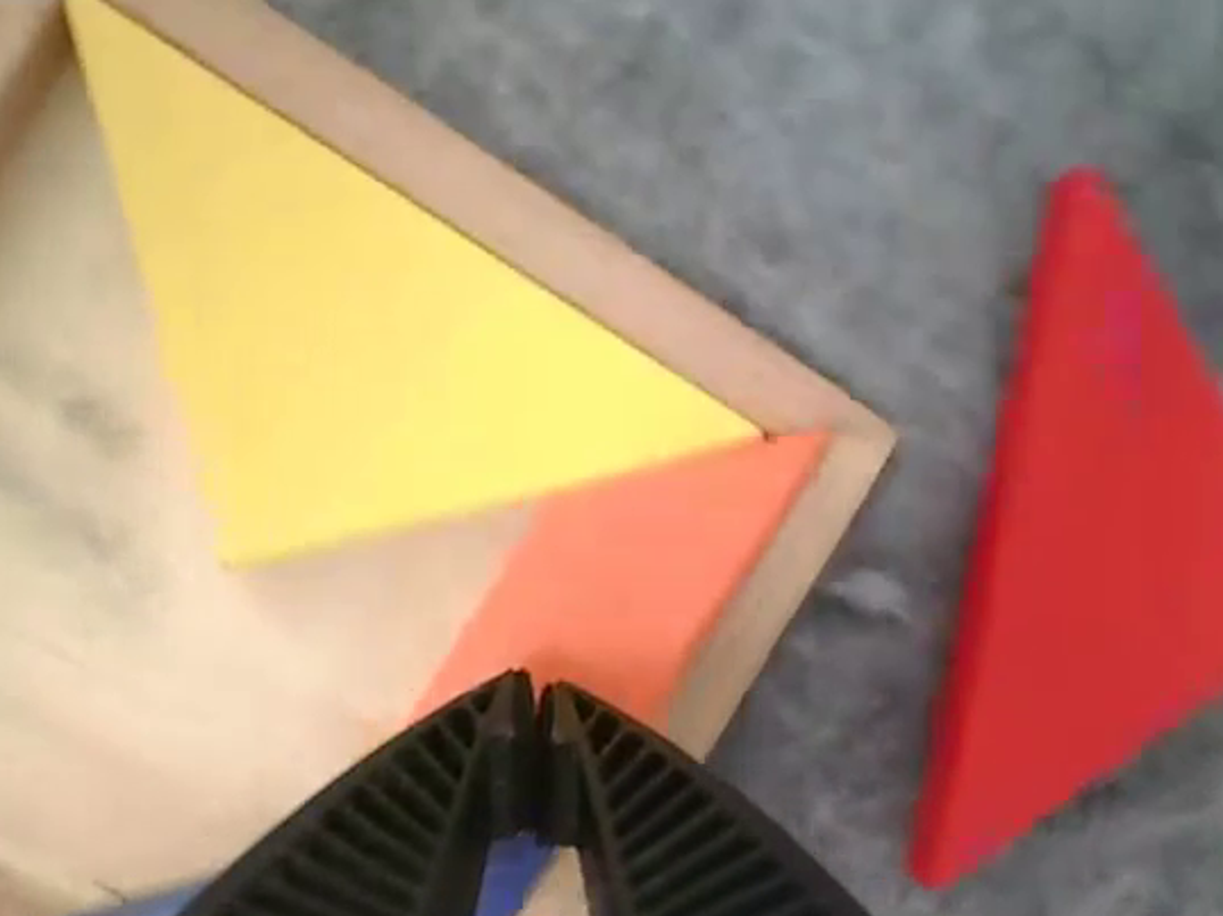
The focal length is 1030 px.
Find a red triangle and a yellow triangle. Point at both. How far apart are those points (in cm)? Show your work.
Red triangle: at (1149, 567), depth: about 13.7 cm
Yellow triangle: at (376, 380), depth: about 12.7 cm
Offset across the image: about 10.3 cm
Depth offset = 13.7 - 12.7 = 1.0 cm
Total distance = sqrt(offset across the image^2 + depth offset^2) = sqrt(10.3^2 + 1.0^2) = 10.3 cm
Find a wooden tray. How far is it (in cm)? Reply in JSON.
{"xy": [103, 705], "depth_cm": 13.3}
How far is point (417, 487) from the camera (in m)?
0.13
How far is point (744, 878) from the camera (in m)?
0.09
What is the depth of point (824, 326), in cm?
13.9
